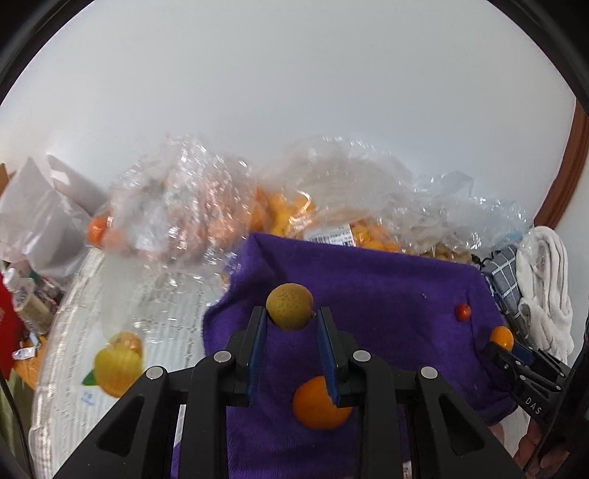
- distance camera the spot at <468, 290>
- 0.251 metres.
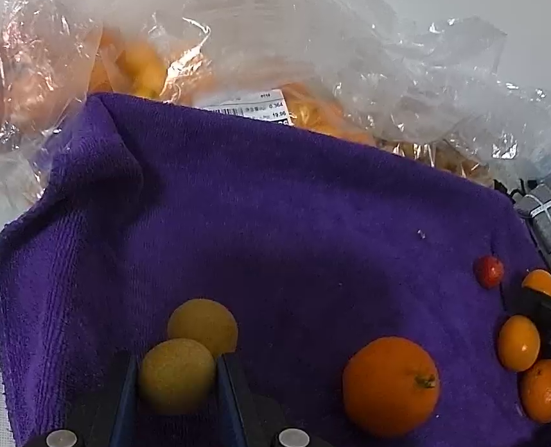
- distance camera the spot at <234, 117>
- 0.202 metres.
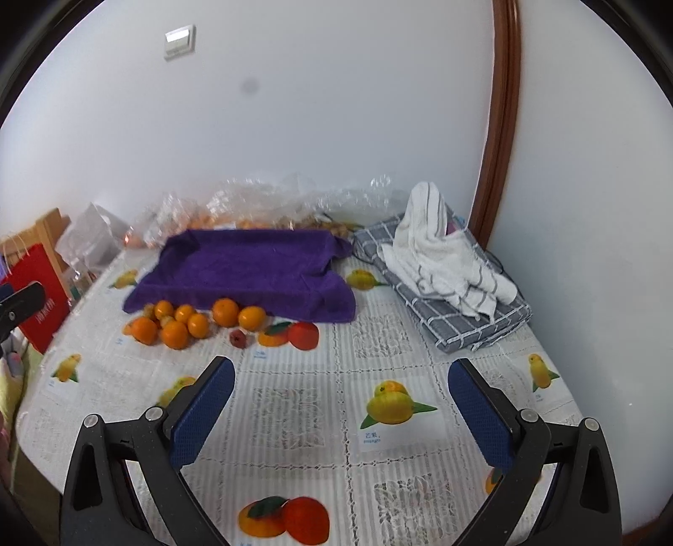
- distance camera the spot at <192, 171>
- 0.541 metres.
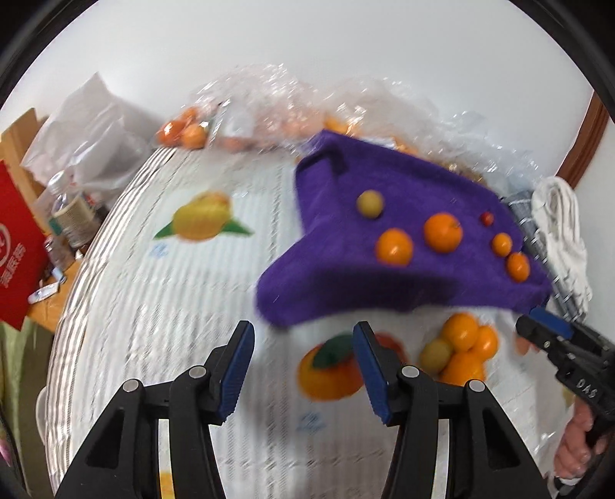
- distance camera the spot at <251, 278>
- 0.172 metres.
